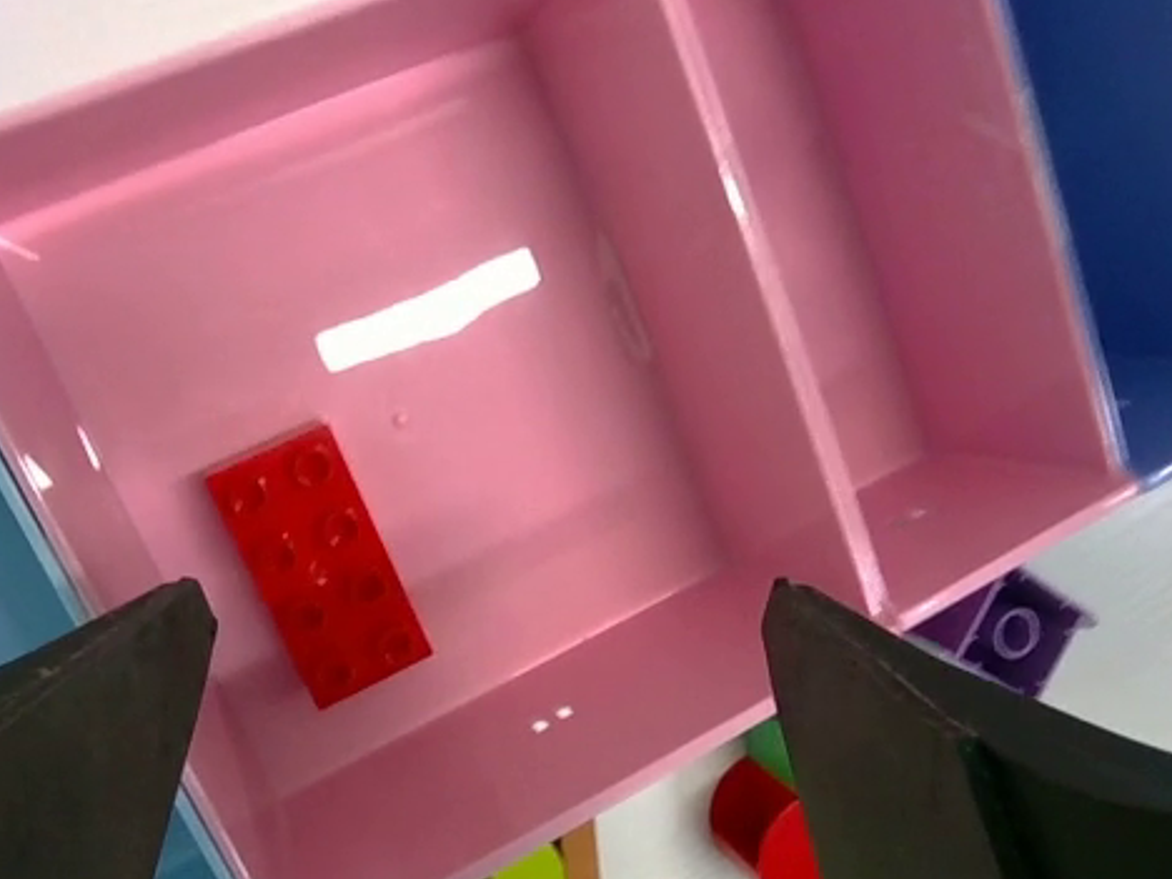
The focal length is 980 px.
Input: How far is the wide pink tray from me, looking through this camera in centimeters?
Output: Somewhere near 25.9 cm.
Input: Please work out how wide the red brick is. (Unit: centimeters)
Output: 3.1 cm wide.
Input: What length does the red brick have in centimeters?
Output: I make the red brick about 6.4 cm.
